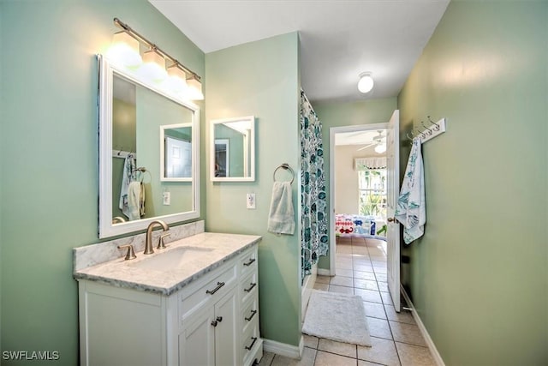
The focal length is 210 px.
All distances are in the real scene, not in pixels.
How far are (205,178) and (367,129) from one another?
2352mm

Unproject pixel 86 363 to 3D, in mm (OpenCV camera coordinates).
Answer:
(-871, 837, 989)

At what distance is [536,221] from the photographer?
2.58 feet

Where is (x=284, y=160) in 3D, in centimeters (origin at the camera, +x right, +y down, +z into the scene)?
(8, -18, 168)

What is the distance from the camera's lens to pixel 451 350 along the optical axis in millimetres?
1404

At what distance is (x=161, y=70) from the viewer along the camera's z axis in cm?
138

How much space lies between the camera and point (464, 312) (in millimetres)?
1264

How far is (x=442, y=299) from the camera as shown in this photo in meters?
1.56

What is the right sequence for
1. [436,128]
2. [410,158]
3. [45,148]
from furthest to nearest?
[410,158]
[436,128]
[45,148]

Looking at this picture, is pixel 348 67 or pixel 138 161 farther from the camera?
pixel 348 67

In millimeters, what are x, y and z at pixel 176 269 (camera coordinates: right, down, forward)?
(-454, 404, 993)

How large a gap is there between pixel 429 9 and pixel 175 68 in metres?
1.79

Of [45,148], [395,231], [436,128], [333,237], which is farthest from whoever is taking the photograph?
[333,237]

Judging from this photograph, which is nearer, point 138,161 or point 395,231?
point 138,161

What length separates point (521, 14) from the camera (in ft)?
2.76

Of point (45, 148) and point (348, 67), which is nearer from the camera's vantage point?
point (45, 148)

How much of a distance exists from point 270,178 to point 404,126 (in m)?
1.91

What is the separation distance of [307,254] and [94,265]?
1.76m

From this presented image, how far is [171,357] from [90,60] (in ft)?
4.69

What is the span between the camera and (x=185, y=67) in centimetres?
168

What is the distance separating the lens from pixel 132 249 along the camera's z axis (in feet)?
3.82

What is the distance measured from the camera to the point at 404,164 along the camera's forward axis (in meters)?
2.66

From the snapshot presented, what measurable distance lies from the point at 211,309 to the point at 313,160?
6.50 feet
